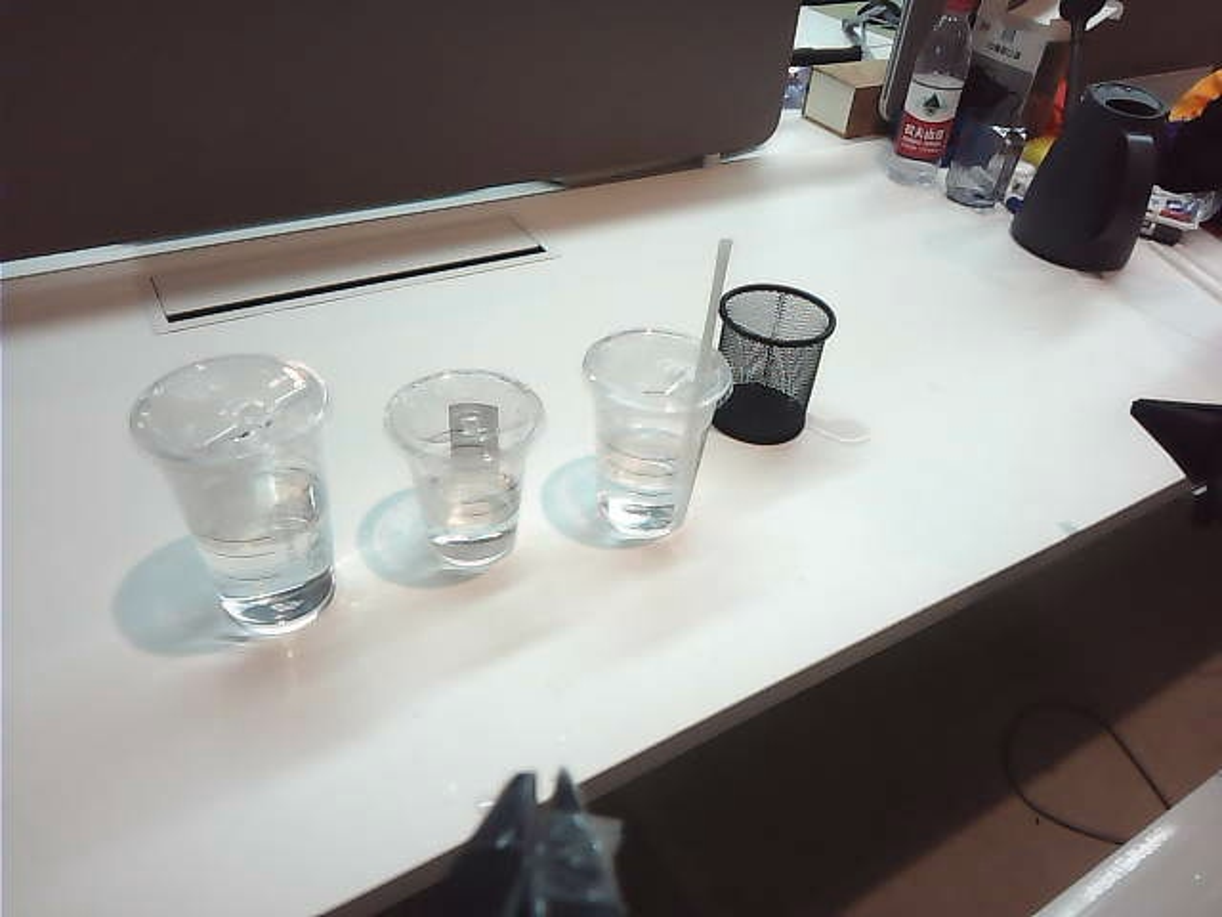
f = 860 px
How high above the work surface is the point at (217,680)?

It's 0.0cm up.

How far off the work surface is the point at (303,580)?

Its height is 3.7cm.

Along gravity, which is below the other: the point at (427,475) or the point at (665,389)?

It's the point at (427,475).

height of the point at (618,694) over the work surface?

Its height is 0.0cm.

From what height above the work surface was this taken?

It's 42.8cm up.

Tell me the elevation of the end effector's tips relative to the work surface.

The drop is 33.8cm.

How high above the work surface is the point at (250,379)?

It's 14.6cm up.

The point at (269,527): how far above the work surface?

It's 8.6cm up.

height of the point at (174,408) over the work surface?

Its height is 14.9cm.

